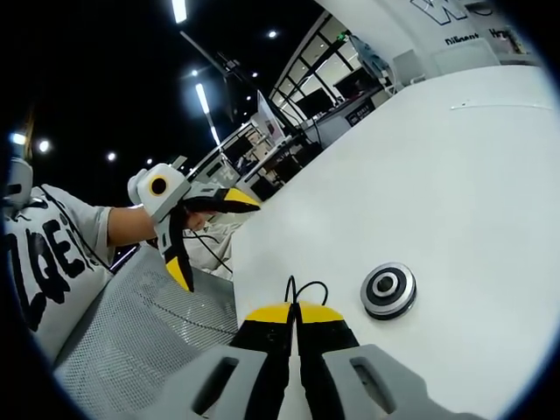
Operator: Are the camera and the spot at pixel 345,272 separated by more than 0.44 m? Format: JSON
Robot: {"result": false}
Operator: Depth reading at the spot at pixel 214,107 in meters? Format: JSON
Robot: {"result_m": 3.137}
Operator: Please report how much more distance separates the camera from the spot at pixel 356,140 than from the spot at pixel 423,196. I need it in meters. Format: JSON
Robot: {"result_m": 0.332}
Operator: Not the pixel distance, the real one: how far is the spot at pixel 356,140 from the spot at pixel 345,272 in meters? Format: JSON
Robot: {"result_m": 0.455}
Operator: which one closer to camera, the spot at pixel 418,284 or the spot at pixel 312,75? Format: JSON
Robot: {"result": "spot at pixel 418,284"}
Operator: how far is the spot at pixel 418,284 from the spot at pixel 312,75 in real life
I need it in meters. Format: JSON
Robot: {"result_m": 4.359}
